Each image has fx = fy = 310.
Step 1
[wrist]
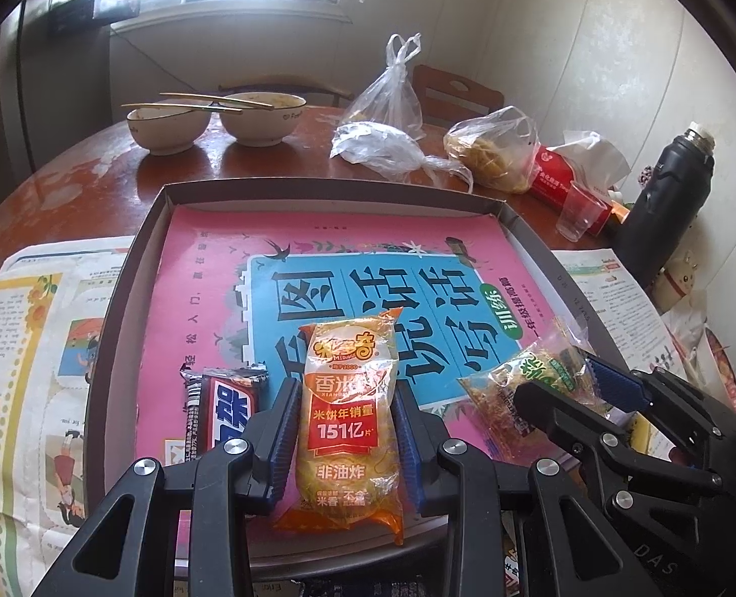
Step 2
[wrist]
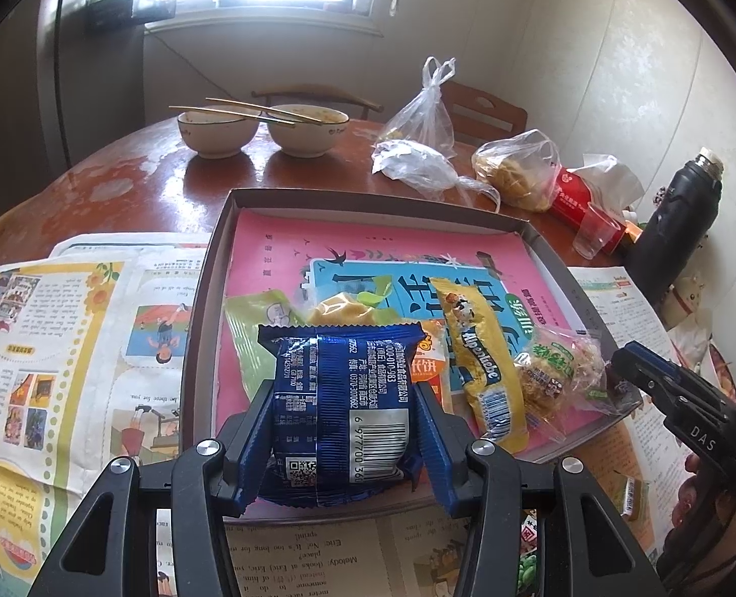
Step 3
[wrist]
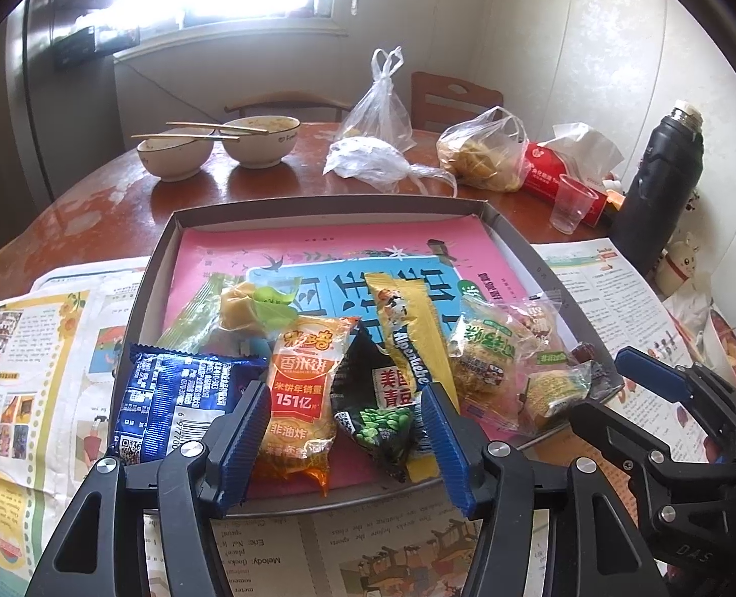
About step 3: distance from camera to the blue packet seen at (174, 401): 10.3 cm
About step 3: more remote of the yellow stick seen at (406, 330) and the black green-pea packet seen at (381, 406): The yellow stick
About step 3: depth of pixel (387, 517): 12.9 cm
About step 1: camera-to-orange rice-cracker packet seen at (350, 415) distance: 10.5 cm
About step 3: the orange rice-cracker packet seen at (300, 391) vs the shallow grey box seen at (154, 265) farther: The shallow grey box
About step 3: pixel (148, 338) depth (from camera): 15.4 cm
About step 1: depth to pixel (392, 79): 36.7 cm
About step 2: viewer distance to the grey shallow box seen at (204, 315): 15.0 cm
